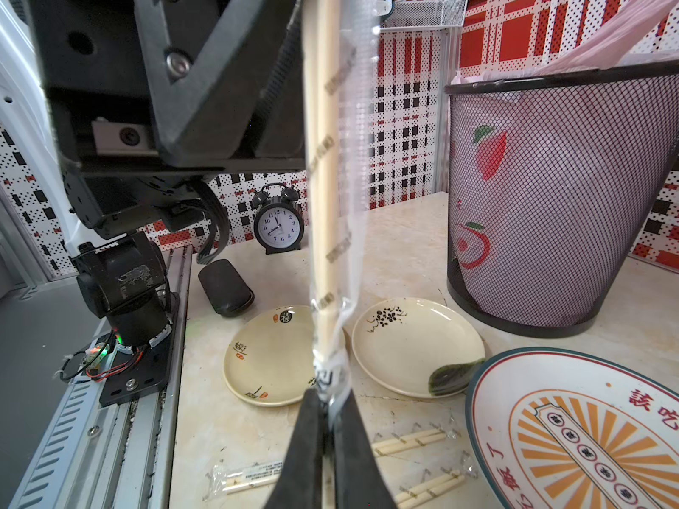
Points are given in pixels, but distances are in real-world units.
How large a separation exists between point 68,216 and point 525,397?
51.8 cm

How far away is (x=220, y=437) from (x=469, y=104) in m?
0.413

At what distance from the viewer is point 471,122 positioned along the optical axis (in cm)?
31.7

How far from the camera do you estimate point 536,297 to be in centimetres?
35.1

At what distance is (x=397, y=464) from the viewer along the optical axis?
0.257 m

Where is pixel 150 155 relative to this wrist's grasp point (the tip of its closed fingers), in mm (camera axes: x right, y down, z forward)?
(-68, -85, 8)

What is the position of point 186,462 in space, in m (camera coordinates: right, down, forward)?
(-0.146, 0.184, 0.266)

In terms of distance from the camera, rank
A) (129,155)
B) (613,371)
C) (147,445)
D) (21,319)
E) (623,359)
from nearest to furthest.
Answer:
(129,155), (147,445), (613,371), (623,359), (21,319)

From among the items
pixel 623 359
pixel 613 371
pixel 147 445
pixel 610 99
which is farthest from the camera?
pixel 623 359

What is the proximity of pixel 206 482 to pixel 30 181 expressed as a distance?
631 mm

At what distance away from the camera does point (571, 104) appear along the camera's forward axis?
0.253m

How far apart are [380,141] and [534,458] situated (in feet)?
2.312

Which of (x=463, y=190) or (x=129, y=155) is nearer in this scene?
(x=129, y=155)

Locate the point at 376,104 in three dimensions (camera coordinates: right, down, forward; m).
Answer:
(0.095, -0.368, 0.747)

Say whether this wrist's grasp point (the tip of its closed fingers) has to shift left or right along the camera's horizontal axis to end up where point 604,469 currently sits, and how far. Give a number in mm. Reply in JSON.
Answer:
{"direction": "right", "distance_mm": 219}

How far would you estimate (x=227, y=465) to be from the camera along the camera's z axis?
0.262m

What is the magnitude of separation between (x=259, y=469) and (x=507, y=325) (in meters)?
0.330

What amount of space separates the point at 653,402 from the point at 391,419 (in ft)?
0.781

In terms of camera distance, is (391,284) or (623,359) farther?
(391,284)

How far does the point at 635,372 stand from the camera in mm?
296

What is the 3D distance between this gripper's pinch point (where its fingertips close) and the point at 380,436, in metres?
0.217

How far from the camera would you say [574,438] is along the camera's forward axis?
0.875ft

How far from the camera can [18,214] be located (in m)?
0.523

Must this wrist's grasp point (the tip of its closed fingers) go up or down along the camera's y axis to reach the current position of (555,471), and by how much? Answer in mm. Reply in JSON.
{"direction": "down", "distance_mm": 117}

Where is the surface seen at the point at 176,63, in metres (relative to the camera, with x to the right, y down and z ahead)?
(-0.047, -0.051, 0.079)

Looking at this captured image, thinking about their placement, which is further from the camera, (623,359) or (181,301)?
(181,301)

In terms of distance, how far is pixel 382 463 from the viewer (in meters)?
0.259
